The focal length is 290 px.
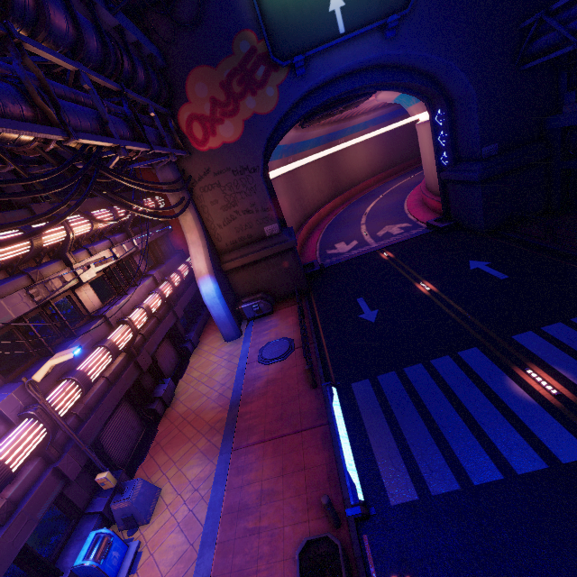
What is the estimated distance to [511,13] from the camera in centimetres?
1523

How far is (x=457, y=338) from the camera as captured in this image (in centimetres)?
1184

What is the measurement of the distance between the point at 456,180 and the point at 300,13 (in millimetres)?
14184

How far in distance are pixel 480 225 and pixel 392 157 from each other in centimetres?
4055

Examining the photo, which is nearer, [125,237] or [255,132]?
[125,237]

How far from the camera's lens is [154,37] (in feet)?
49.9

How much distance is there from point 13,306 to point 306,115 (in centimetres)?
2033

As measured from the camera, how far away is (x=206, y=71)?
15836 millimetres

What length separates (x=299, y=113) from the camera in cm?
1894

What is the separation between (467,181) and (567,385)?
1505cm

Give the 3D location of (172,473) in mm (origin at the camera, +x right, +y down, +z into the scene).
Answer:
(-4201, 6718, 10461)

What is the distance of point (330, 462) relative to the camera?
346 inches

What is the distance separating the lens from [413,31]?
50.5 ft

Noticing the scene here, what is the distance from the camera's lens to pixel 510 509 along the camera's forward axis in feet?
21.6

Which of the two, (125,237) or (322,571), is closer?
(322,571)

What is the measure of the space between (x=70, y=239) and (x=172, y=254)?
977cm

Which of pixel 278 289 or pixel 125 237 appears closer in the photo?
pixel 125 237

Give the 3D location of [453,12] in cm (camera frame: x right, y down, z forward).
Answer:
(864, -1451, 1515)

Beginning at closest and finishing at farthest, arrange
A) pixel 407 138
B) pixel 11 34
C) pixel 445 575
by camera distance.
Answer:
pixel 445 575, pixel 11 34, pixel 407 138

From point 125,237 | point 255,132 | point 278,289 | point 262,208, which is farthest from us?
point 278,289

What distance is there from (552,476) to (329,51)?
19.8m

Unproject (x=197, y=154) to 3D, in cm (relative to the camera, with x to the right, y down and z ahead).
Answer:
(-547, -808, 1741)

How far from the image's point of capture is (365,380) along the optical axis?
11.5 meters
